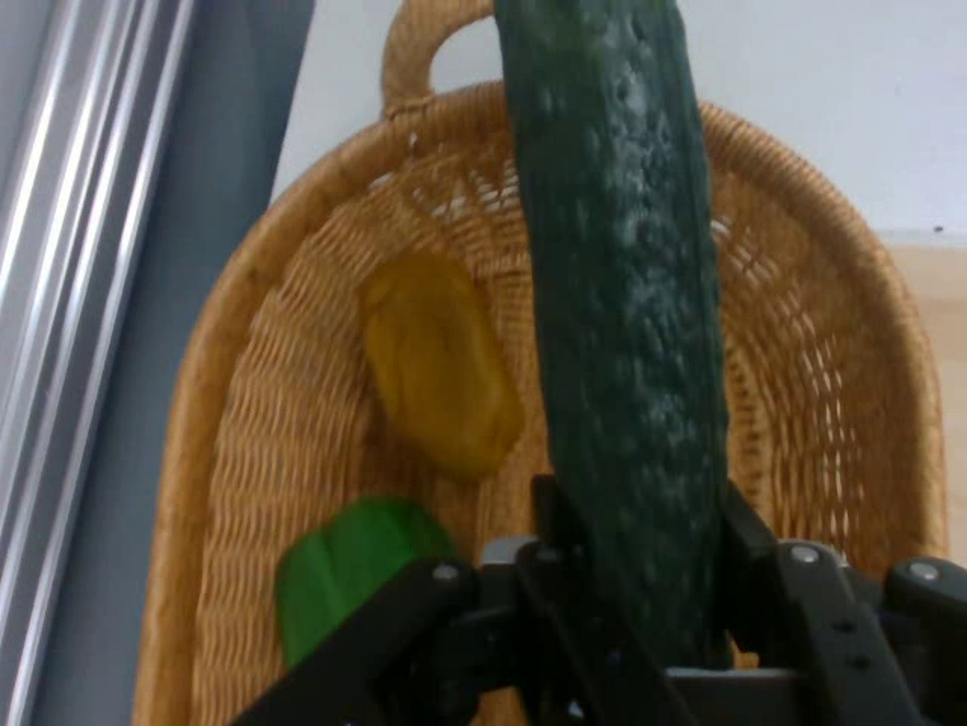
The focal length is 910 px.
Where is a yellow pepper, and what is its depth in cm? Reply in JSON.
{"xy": [440, 378], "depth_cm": 32.6}
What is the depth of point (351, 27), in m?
0.444
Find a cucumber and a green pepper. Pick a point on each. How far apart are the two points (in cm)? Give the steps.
Cucumber: at (620, 333), depth ≈ 13.7 cm
Green pepper: at (355, 575), depth ≈ 31.8 cm
Difference across the image ≈ 10.2 cm
Depth difference = 31.8 − 13.7 = 18.1 cm
Total distance = √(difference across the image² + depth difference²) = √(10.2² + 18.1²) = 20.8 cm
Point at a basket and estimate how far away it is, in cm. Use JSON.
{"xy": [227, 452], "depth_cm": 35.5}
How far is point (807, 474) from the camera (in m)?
0.340
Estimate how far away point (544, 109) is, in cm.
13.7
